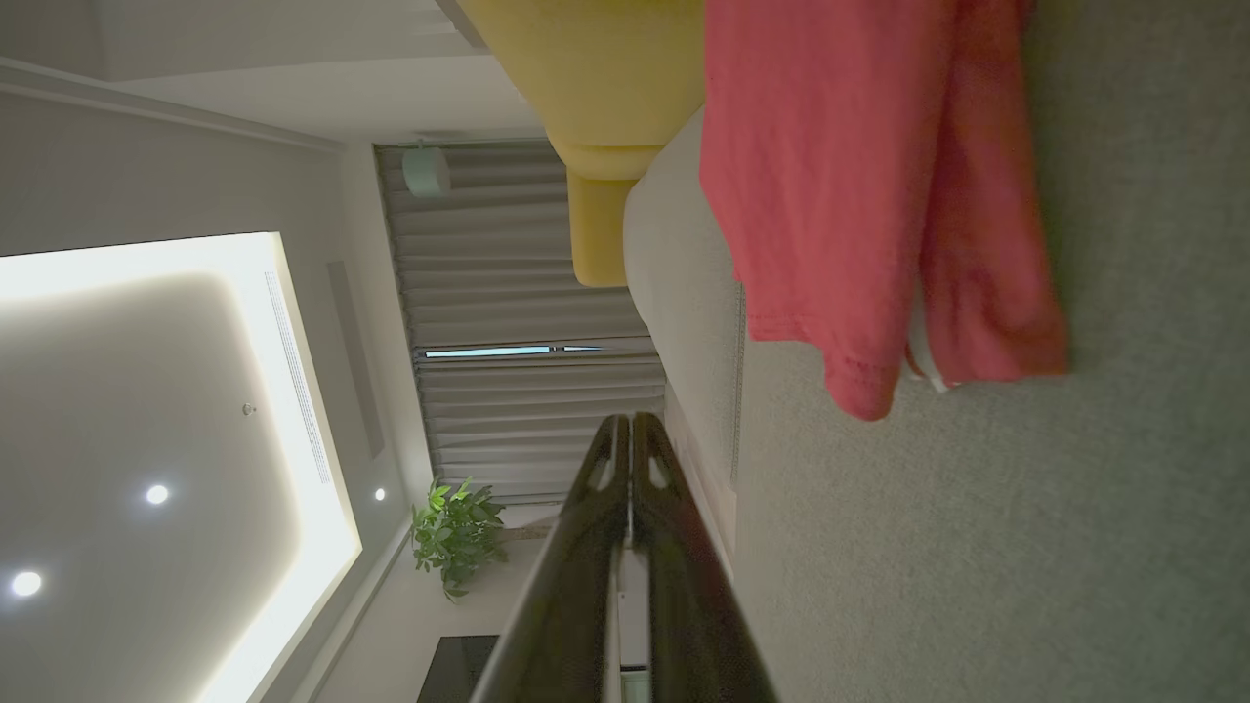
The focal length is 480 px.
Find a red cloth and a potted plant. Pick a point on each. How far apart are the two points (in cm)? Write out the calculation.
Red cloth: at (865, 169), depth ≈ 13.4 cm
Potted plant: at (457, 523), depth ≈ 334.5 cm
Gap in the image plane ≈ 158.9 cm
Depth gap = 334.5 - 13.4 = 321.1 cm
Total distance = √(gap in the image plane² + depth gap²) = √(158.9² + 321.1²) = 358.3 cm
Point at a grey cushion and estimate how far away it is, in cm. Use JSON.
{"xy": [691, 313], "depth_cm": 68.8}
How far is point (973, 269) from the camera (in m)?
0.124
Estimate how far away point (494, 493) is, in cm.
421.2
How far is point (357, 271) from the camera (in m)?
3.463
